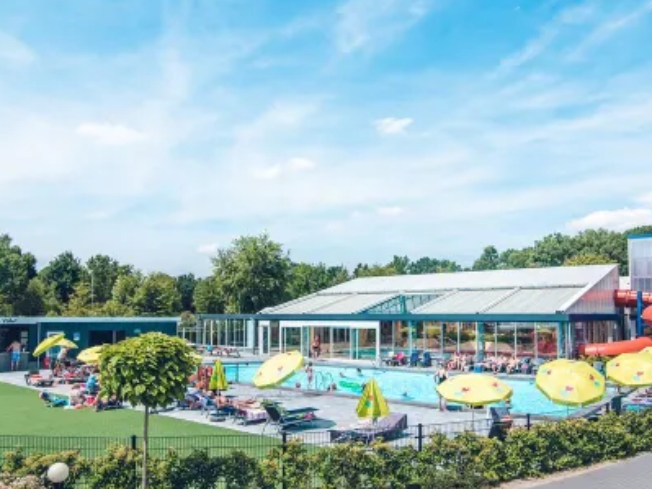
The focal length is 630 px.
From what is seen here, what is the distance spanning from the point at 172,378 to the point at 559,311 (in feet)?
72.5

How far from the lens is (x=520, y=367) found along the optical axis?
2879 centimetres

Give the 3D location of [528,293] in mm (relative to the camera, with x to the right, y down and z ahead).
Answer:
(10712, 2613, 32255)

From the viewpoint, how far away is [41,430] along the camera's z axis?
17706 millimetres

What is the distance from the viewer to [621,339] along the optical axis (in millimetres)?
32801

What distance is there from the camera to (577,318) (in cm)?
2836

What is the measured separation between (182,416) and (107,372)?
10483mm

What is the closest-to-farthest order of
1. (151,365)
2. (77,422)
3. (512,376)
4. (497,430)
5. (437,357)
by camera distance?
(151,365) < (497,430) < (77,422) < (512,376) < (437,357)

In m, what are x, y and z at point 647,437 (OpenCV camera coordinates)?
(7.79, 4.68, 14.49)

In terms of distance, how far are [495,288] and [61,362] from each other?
2280 centimetres

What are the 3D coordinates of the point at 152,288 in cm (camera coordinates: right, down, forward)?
(-1484, 388, 5541)

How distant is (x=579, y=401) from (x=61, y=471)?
432 inches

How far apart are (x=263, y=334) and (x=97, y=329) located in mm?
10915

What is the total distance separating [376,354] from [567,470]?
21.3 m

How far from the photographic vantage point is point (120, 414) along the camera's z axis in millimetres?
20487

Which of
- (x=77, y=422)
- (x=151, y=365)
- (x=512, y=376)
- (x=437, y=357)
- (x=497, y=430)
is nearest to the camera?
(x=151, y=365)

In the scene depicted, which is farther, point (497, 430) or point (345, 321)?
point (345, 321)

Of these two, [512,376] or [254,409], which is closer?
[254,409]

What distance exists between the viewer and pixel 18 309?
57.9 meters

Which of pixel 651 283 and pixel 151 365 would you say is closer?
pixel 151 365

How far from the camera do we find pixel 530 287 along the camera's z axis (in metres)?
33.2

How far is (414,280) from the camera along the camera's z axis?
43.5 m

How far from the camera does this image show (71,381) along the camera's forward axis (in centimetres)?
2720
